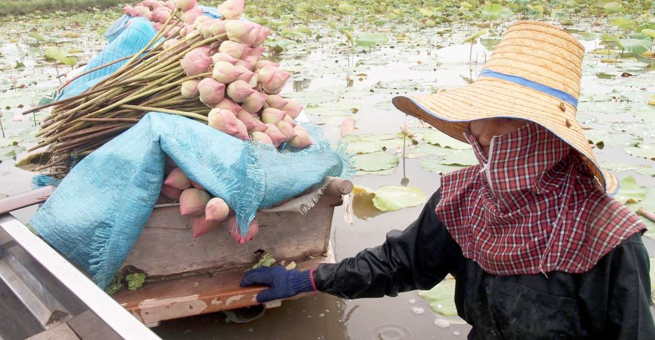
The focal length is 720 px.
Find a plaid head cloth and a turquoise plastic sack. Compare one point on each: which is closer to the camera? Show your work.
Plaid head cloth: at (532, 206), depth ≈ 136.5 cm
Turquoise plastic sack: at (138, 180), depth ≈ 168.2 cm
Compare the depths: 136.5 < 168.2
Answer: plaid head cloth
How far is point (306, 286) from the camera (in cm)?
172.5
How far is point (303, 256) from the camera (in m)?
1.891
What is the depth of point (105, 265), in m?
1.672
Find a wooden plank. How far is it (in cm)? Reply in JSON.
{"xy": [195, 295], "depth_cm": 175.1}
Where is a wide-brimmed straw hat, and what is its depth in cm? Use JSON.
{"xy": [519, 89], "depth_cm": 135.9}
